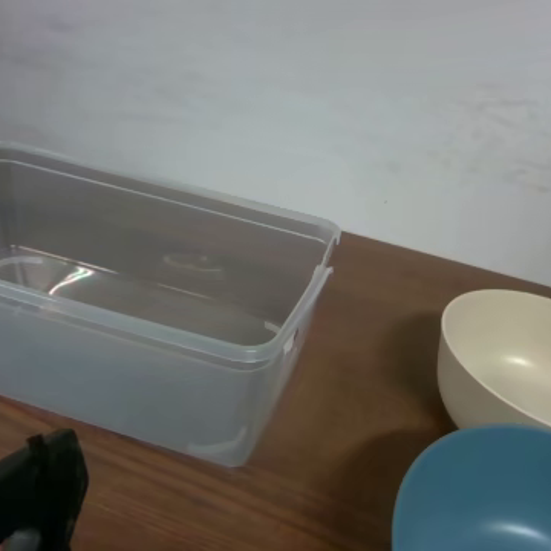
Prompt: How much does the wrist need to advance for the fingertips to be even with the blue bowl at [493, 495]?
Response: I'd say 132 millimetres.

Prompt: What's the forward offset of the container at [95, 291] from the fingertips along the tool axis?
Response: 314 millimetres in the pointing direction.

Prompt: How far must the end effector travel sideways and vertically to aim directly at the blue bowl at [493, 495]?
Response: Shift 95 millimetres right and 160 millimetres down.

